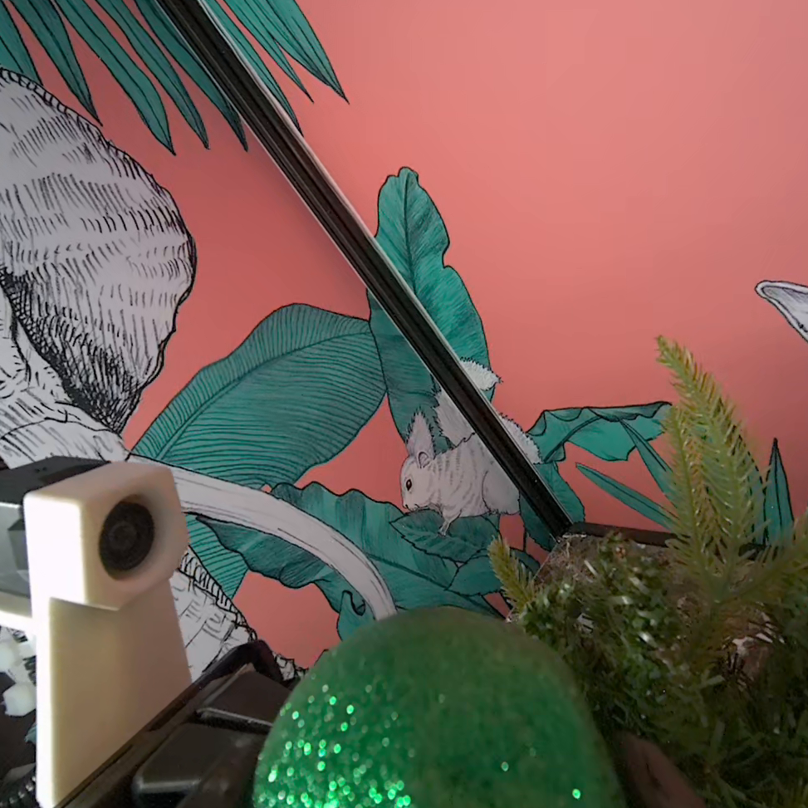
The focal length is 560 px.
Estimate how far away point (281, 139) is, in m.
0.718
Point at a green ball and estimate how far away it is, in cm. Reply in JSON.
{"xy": [437, 790], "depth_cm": 6.6}
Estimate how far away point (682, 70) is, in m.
0.391
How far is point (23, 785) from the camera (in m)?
0.175
